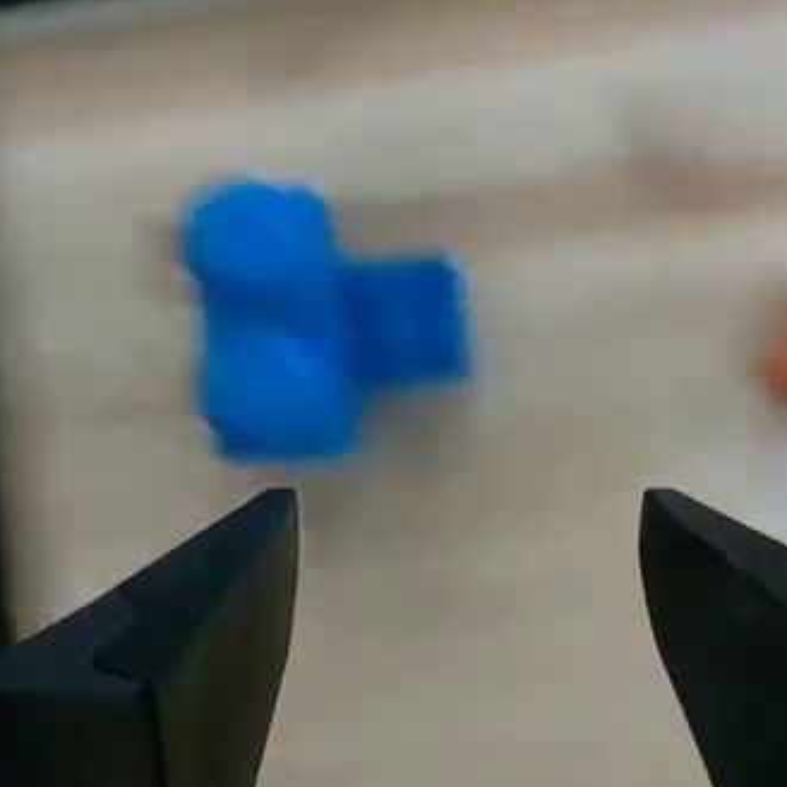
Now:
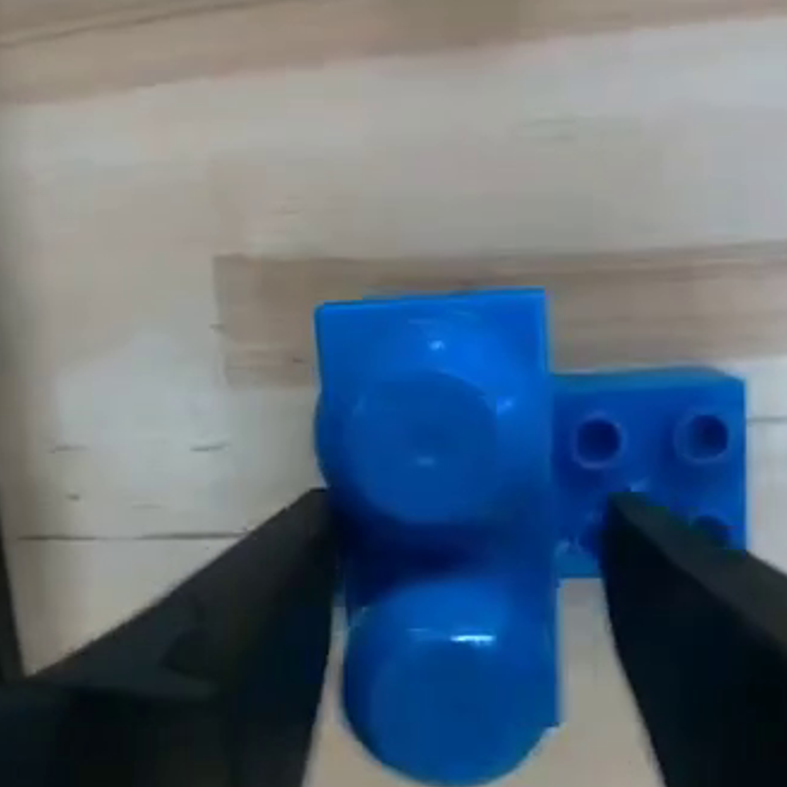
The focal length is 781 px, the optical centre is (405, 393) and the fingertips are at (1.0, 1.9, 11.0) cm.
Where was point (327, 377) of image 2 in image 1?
[192, 222]
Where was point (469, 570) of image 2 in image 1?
[282, 327]
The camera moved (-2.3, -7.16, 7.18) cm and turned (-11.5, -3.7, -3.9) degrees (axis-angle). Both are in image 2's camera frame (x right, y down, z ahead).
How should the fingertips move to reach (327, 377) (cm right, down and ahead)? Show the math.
Match in image 1: (192, 222)
Lens distortion: small
Without the rotation = (192, 222) rotated by (11.5, 3.7, 3.9) degrees = (251, 38)
Shift in y = 38 - 377 = -339 px
Pixels from centre = 38 - 393 = -355 px
Depth = (focal length * move down - pixels from centre * move ahead) / shift = (781 * (-7.16) - (-355) * 7.18) / (-339) = (-5591.96 - (-2548.9)) / (-339) = -3043.06 / (-339) = 9.0 cm
Right of the camera = (x - centre x) * depth / focal length = (327 - 405) * 9.0 / 781 = -0.9 cm
Down from the camera = (y - centre y) * depth / focal length = (377 - 393) * 9.0 / 781 = -0.2 cm
Offset = (right, down, depth) - fingertips = (-0.9, -0.2, 9.0) - (1.0, 1.9, 11.0) = (-1.9, -2.1, -2.0) cm
Between the fingers? no
